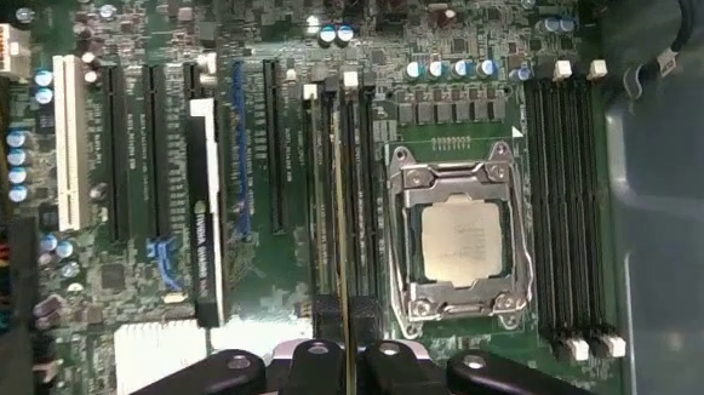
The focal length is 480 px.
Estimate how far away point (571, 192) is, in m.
0.263
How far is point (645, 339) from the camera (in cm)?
25.2
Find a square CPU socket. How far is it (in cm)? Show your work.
Position in the image: (459, 236)
Edge pixels: (462, 196), (462, 286)
Span in the image = 286 - 196 = 90 px
Physical span ≈ 4.8 cm
Distance from the camera = focal length × physical span / span in the image = 480 × 4.8 / 90 = 25.6 cm
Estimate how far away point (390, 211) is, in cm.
25.6
